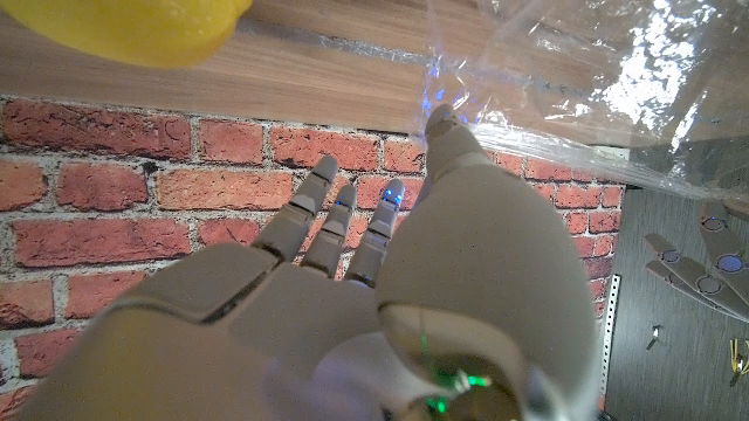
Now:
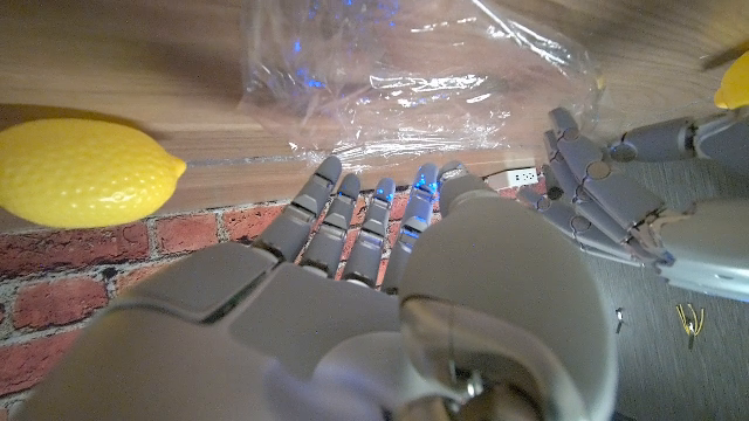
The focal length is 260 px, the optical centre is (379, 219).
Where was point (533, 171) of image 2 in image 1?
[625, 152]
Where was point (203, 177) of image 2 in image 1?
[262, 61]
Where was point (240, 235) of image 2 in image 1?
[286, 157]
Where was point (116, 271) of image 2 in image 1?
[156, 168]
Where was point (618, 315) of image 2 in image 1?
[654, 331]
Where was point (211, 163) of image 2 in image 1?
[276, 34]
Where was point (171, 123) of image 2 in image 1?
out of view
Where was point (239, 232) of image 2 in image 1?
[285, 152]
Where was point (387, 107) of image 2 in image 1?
out of view
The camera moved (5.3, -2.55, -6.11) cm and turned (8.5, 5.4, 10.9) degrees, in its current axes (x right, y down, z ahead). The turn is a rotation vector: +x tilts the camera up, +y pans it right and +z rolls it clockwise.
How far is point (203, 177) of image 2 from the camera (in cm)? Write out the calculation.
In image 1: (262, 61)
Lens distortion: small, but non-square pixels can throw off triangulation
Depth by eye ≈ 28.7 cm
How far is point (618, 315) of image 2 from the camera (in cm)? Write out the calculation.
In image 1: (654, 331)
Lens distortion: small, but non-square pixels can throw off triangulation
Depth by eye ≈ 162.9 cm
